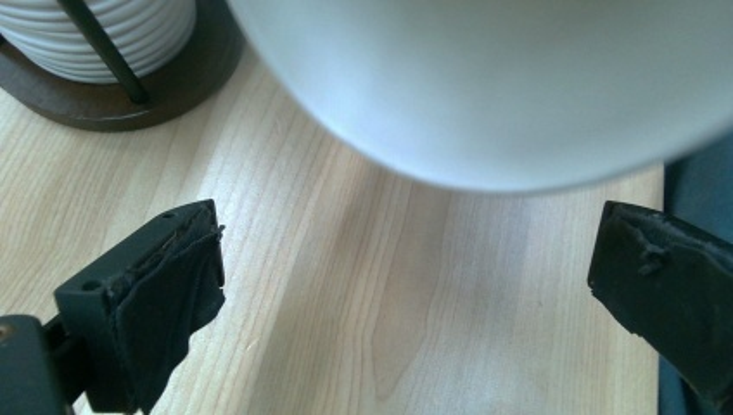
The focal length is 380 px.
<question>depth from camera for the spot at (7, 123)
(in mm) No need to be exact.</question>
<answer>161</answer>
<question>How far into the scene is the spot at (699, 376), counting from the camera? (in mm) No need to be exact.</question>
<answer>60</answer>
<question>Estimate the distance between the camera and the spot at (381, 265). (in mm) No need to be exact.</question>
<answer>169</answer>
<question>Nearer to camera: the spot at (215, 294), or the spot at (232, 388)?</question>
<answer>spot at (215, 294)</answer>
